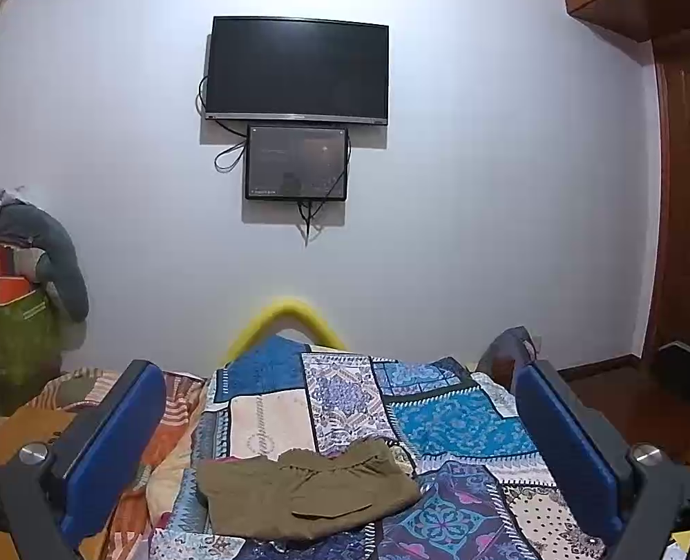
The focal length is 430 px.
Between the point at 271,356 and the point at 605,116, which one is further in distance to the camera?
the point at 605,116

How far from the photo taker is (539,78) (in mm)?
1747

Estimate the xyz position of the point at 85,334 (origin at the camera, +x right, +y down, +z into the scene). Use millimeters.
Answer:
(-1112, 258, 1573)

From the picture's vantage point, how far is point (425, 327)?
1860 mm

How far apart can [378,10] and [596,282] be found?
1775mm

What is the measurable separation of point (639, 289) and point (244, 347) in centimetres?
223.5

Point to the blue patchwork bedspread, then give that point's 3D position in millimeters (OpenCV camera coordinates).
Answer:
(449, 551), at (126, 334, 429)

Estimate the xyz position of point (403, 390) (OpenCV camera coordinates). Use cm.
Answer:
(13.3, 25.1, 93.8)

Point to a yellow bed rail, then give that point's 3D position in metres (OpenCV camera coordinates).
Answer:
(286, 307), at (-0.235, 0.113, 1.697)

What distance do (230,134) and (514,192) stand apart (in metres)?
1.278

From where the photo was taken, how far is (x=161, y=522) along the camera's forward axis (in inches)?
19.48

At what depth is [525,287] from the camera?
1.934 m

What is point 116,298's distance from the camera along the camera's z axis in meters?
1.572

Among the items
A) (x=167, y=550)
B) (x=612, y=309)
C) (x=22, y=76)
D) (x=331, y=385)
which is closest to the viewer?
(x=167, y=550)

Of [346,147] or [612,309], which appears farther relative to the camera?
[612,309]

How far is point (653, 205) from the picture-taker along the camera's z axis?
1992 millimetres

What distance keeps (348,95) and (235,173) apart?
1.760ft

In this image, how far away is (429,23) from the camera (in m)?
1.597

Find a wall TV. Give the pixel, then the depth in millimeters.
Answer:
[297,70], 1476 millimeters

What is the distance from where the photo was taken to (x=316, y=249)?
170.2 cm
